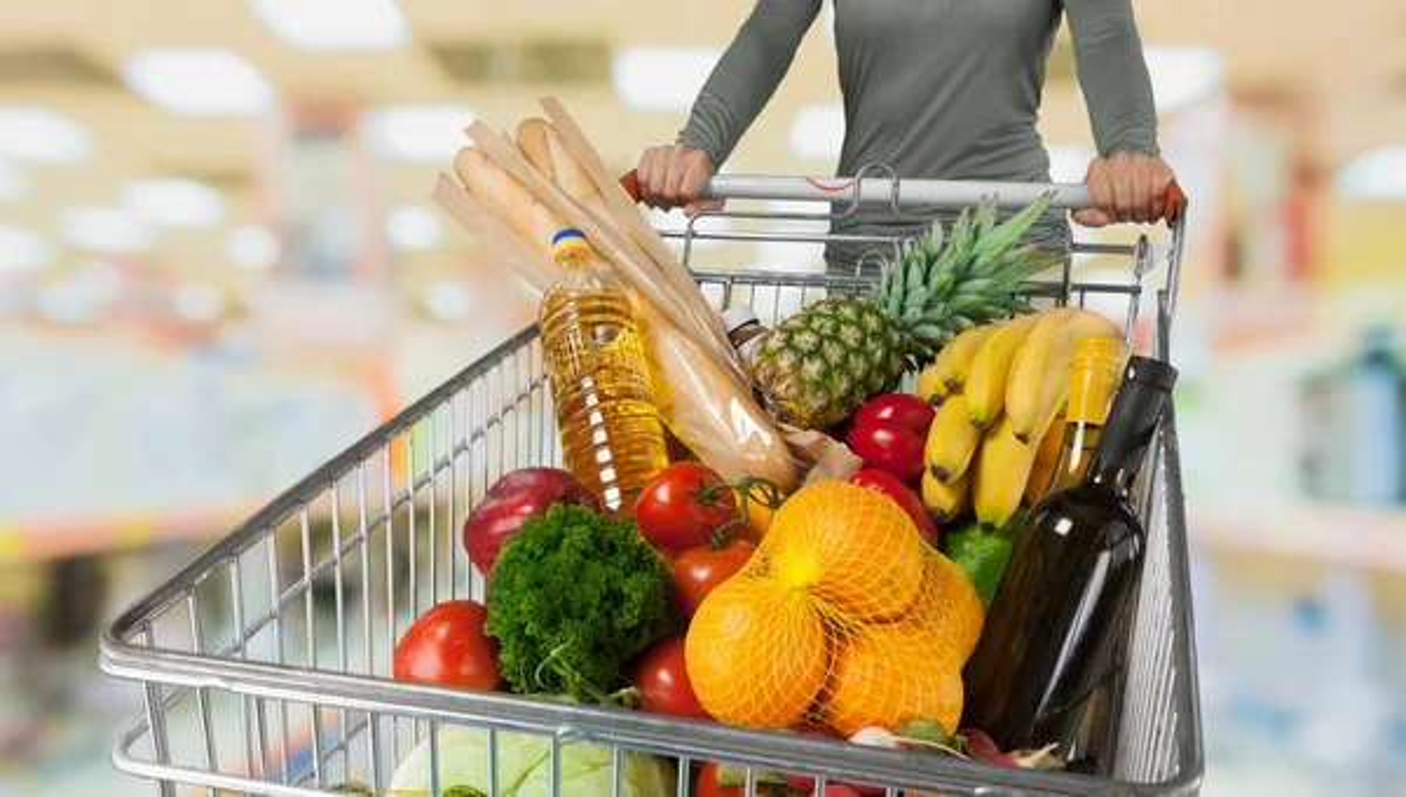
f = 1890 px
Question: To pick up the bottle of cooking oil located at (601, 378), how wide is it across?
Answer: 0.08m

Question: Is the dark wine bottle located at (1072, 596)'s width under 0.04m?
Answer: No

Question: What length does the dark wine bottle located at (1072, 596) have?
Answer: 0.26m

